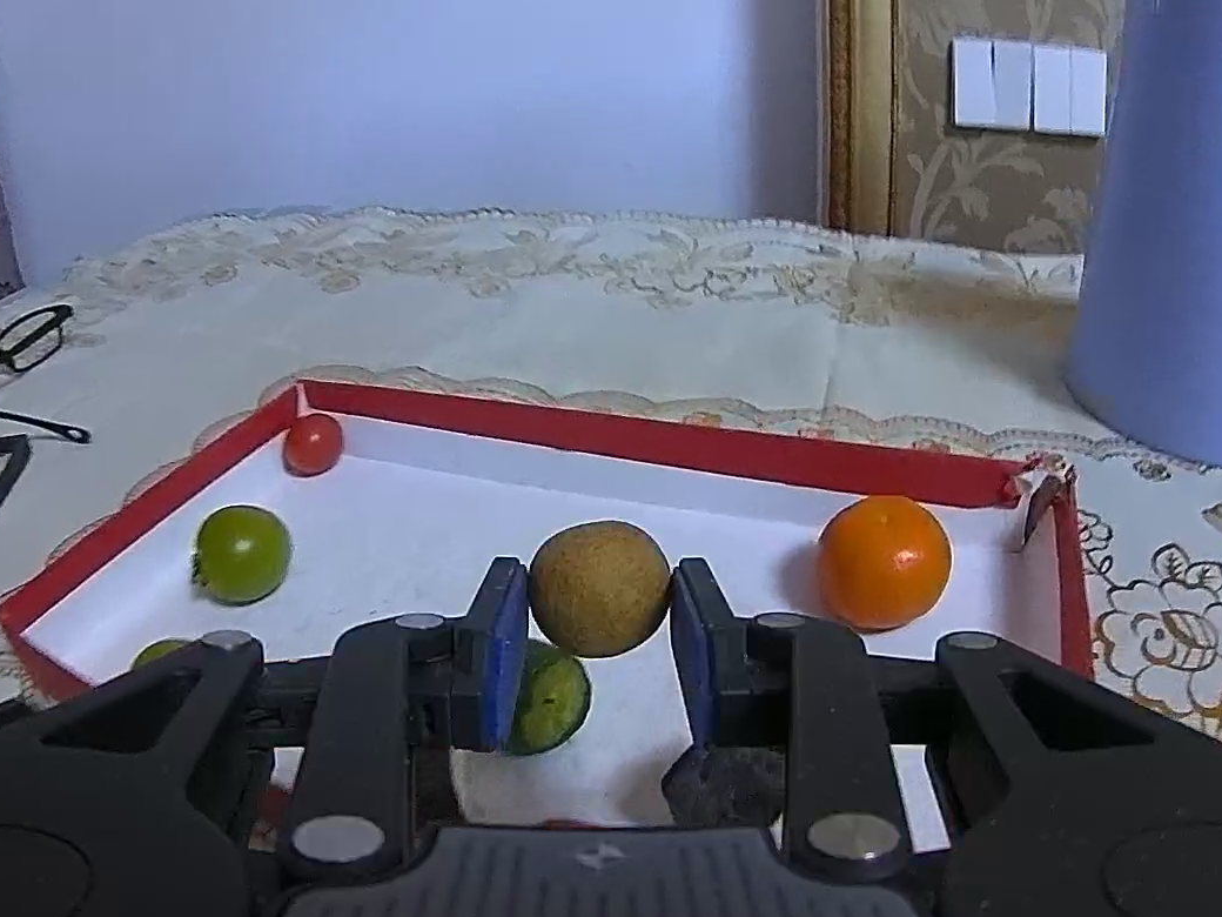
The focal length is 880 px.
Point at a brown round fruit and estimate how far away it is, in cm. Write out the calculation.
Location: (597, 581)
Edge pixels: (600, 521), (600, 656)
Size in the image = 656 − 521 = 135 px
Physical size ≈ 2.1 cm
Depth = focal length × physical size ÷ size in the image = 880 × 2.1 ÷ 135 = 13.7 cm
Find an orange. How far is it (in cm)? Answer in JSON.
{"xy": [885, 554], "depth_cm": 25.2}
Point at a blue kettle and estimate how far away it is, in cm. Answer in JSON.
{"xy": [1217, 305], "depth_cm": 30.8}
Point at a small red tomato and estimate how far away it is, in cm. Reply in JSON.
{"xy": [310, 448], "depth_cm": 36.5}
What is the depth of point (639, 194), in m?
1.010
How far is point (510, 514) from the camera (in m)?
0.334
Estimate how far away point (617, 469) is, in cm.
33.6
